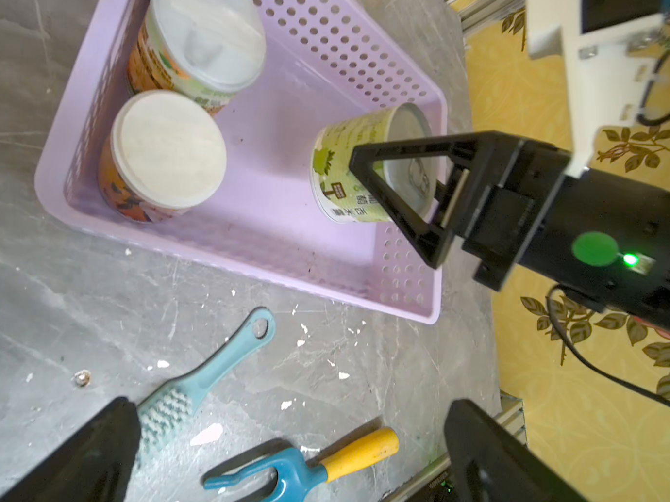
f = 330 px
Please identify which of pixel (477, 350) and pixel (303, 230) is nearest the camera.
Options: pixel (303, 230) | pixel (477, 350)
Answer:
pixel (303, 230)
Estimate the true distance between pixel (477, 350) and pixel (303, 230).
Options: 8.1 in | 16.1 in
Answer:
16.1 in
how much behind pixel (574, 135) is pixel (343, 151)
Options: 3.5 in | 2.0 in
Answer:
2.0 in
What distance is pixel (291, 193) from the camera at?
Options: 13.0 in | 19.2 in | 28.4 in | 42.1 in
Answer:
13.0 in
Length of the straight line joining pixel (574, 135) and pixel (109, 383)?
Options: 6.8 in | 11.8 in
Answer:
11.8 in
Pixel (109, 383) is less than 4 in from camera, true?
Options: No | Yes
Answer:
No
